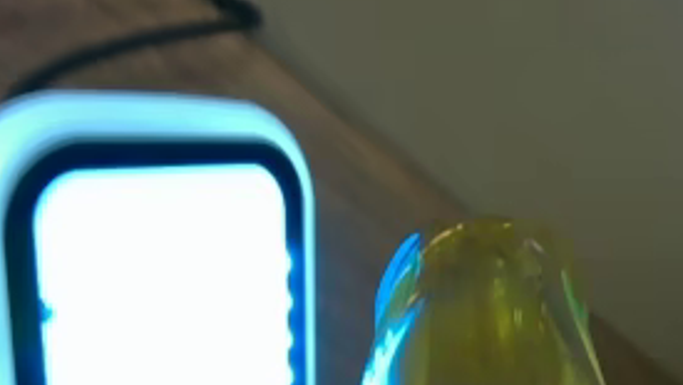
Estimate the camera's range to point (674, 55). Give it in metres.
~0.307m
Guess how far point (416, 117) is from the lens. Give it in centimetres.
~36.7cm
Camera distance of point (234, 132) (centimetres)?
~18.4cm
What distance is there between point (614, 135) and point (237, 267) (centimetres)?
~22.9cm
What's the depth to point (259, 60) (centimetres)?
~33.6cm
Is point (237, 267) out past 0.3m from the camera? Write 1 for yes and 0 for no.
0
